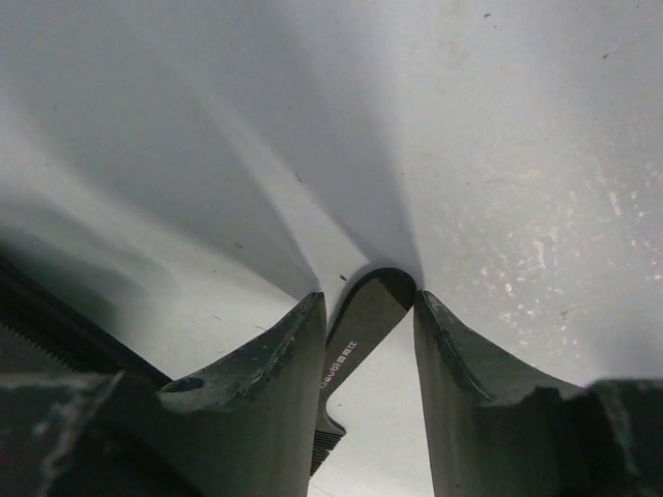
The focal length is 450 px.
The offset in depth of the spot at pixel (64,368) relative to the spot at pixel (534,126) is 1.2 inches.
The spot at pixel (314,89) appears at a camera distance of 4.4 inches.
The distance between the lens and the spot at pixel (249,150) is 4.8 inches.
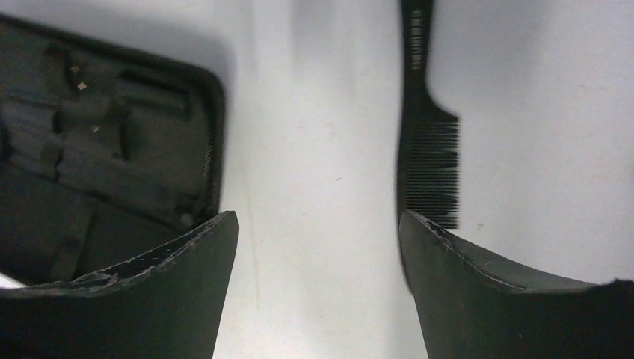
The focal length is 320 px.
The offset in depth of the spot at pixel (50,128) relative to the spot at pixel (227,92) is 1.3 inches.
The spot at pixel (611,40) appears at a camera distance of 6.0 inches.
The distance between the lens and the spot at pixel (309,43) is 7.6 inches.
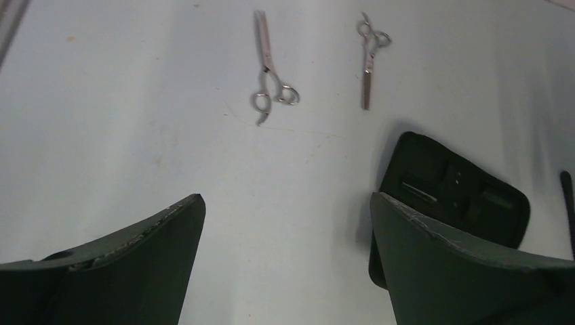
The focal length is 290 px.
The spot at pixel (145,166) appears at a camera distance of 12.4 inches.
The distance between the lens and the spot at pixel (441,157) is 15.8 inches.
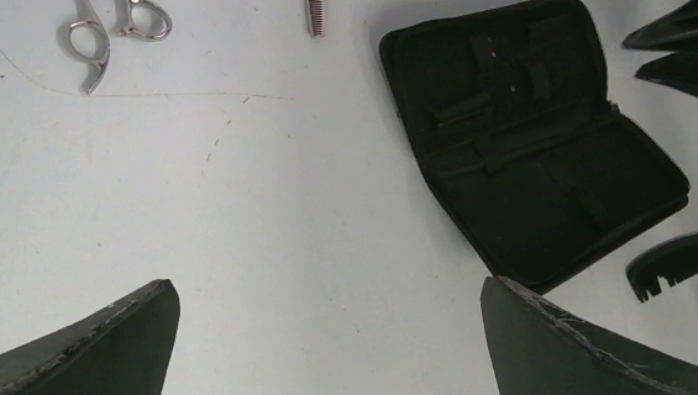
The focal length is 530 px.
The spot at pixel (272,342) appears at a camera distance of 12.0 inches.
The distance between the lens and the spot at pixel (324,138) is 13.9 inches.
